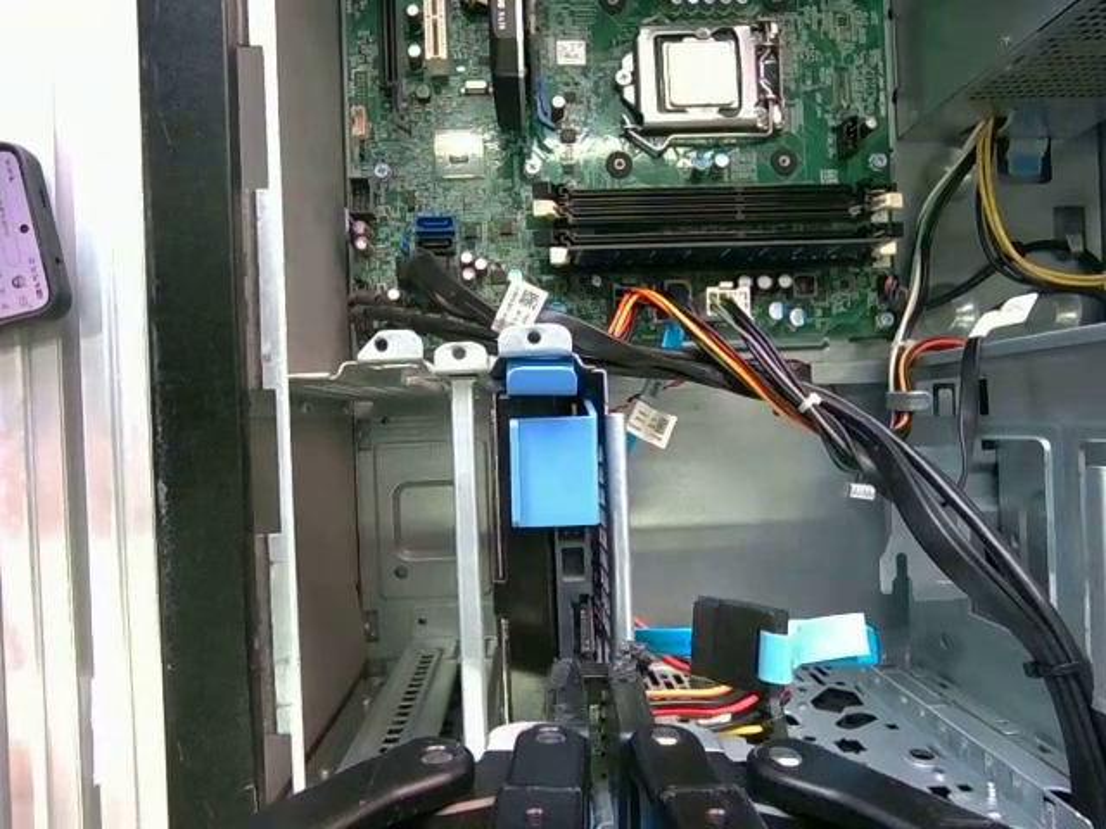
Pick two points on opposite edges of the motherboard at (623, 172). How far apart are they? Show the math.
Real size: about 24.4 cm
Edges: (349, 172), (890, 172)
Size in pixels = 890 - 349 = 541 px
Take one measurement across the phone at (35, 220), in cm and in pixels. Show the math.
Real size: about 7.3 cm
Edges: (35, 158), (35, 318)
Size in pixels = 318 - 158 = 160 px
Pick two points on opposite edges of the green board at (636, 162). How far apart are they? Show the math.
Real size: about 23.8 cm
Edges: (349, 162), (877, 162)
Size in pixels = 877 - 349 = 528 px
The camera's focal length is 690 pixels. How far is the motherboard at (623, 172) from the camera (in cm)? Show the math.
Distance = focal length * real size / size in pixels = 690 * 24.4 / 541 = 31.1 cm
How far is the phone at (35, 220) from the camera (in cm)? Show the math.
Distance = focal length * real size / size in pixels = 690 * 7.3 / 160 = 31.5 cm
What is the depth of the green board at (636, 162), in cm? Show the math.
Distance = focal length * real size / size in pixels = 690 * 23.8 / 528 = 31.1 cm
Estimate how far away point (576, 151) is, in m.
0.304
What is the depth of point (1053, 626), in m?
0.195
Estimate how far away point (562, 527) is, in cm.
16.8
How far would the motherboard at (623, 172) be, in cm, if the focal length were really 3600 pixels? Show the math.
Distance = focal length * real size / size in pixels = 3600 * 24.4 / 541 = 162.4 cm
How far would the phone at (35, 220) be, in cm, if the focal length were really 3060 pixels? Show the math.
Distance = focal length * real size / size in pixels = 3060 * 7.3 / 160 = 139.6 cm
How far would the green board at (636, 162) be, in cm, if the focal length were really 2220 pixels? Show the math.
Distance = focal length * real size / size in pixels = 2220 * 23.8 / 528 = 100.1 cm
